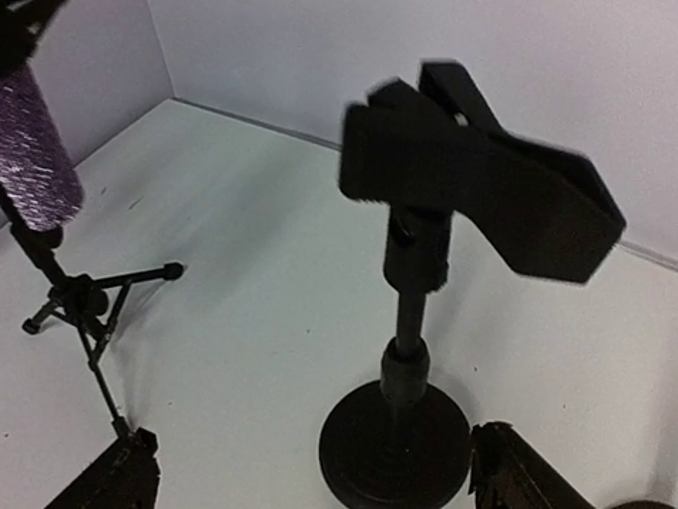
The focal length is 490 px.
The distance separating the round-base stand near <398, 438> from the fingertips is 0.23 m.
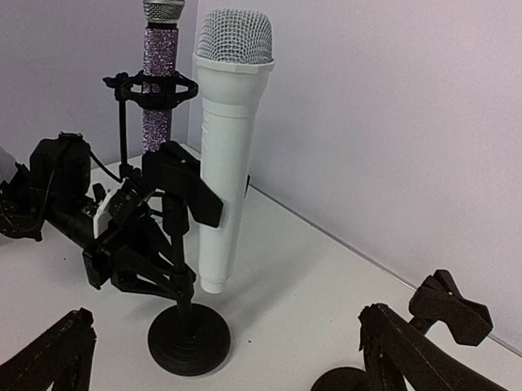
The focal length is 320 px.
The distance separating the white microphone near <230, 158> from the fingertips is 0.13 m.
